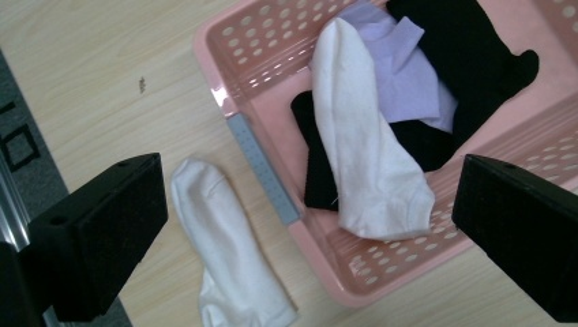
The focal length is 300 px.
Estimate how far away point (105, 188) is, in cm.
6.9
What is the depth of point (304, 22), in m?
0.255
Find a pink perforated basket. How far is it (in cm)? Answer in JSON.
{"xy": [255, 41], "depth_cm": 24.3}
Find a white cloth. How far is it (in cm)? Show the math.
Location: (386, 194)
Edges: (343, 21), (393, 238)
Apparent size = √((393 - 343)² + (238 - 21)²) = 223 px
True size ≈ 17.8 cm
Distance = focal length × true size / apparent size = 300 × 17.8 / 223 = 23.9 cm
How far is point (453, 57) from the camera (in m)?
0.254
